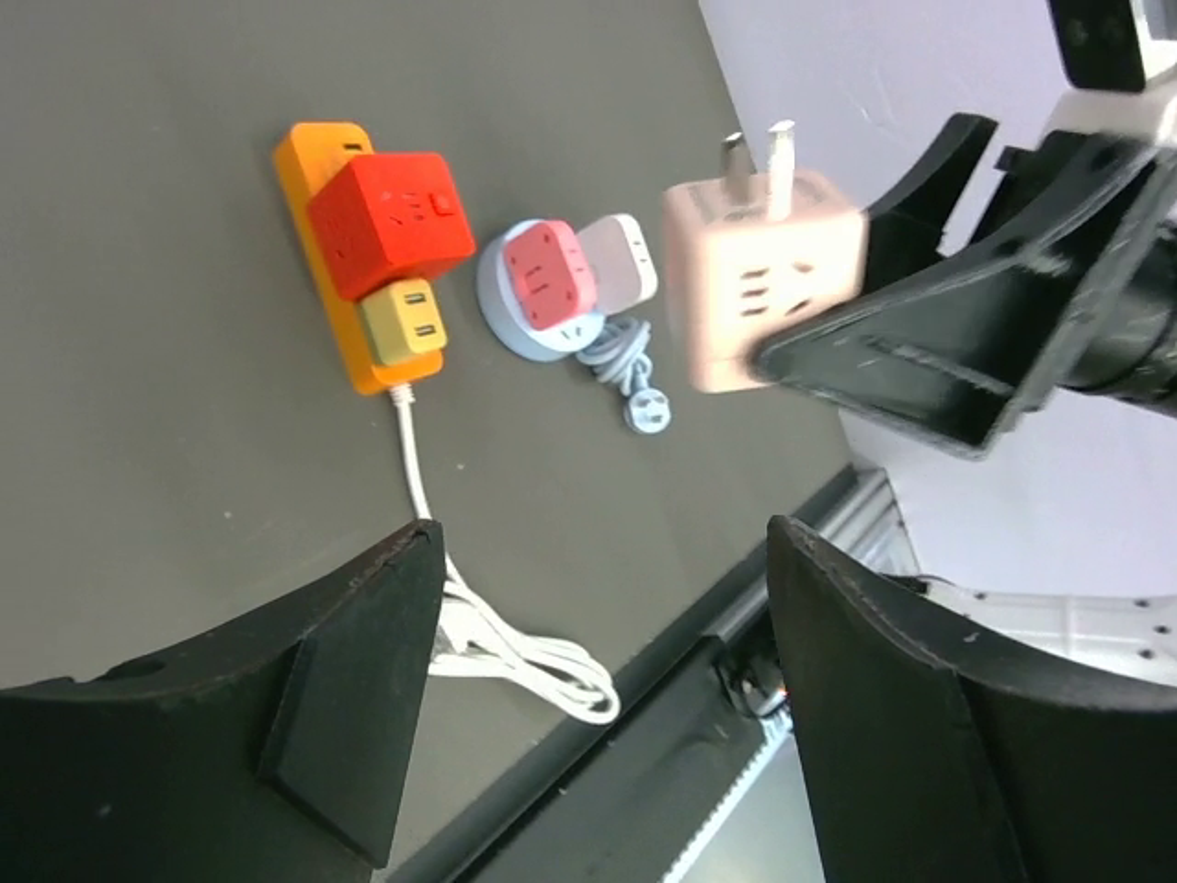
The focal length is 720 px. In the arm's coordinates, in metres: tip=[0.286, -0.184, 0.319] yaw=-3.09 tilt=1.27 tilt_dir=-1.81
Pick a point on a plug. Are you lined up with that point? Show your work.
Plug: pixel (765, 249)
Where the gripper would land, going straight down: (212, 602)
Gap right in the image ≈ 0.066 m
Gap up in the image ≈ 0.093 m
Image right, in the arm's axes = (cos(yaw), sin(yaw)) = (cos(-3.09), sin(-3.09)) = (-0.999, -0.052)
Image up, in the arm's axes = (-sin(yaw), cos(yaw)) = (0.052, -0.999)
Move = gap right * image right + gap up * image up = 0.066 * (-0.999, -0.052) + 0.093 * (0.052, -0.999) = (-0.061, -0.096) m
Target = tip + move = (0.286, -0.184) + (-0.061, -0.096) = (0.225, -0.280) m
Length of the move = sqrt((-0.061)^2 + (-0.096)^2) = 0.114 m
Lined up (within 0.02 m)? 0.114 >= 0.02, so no
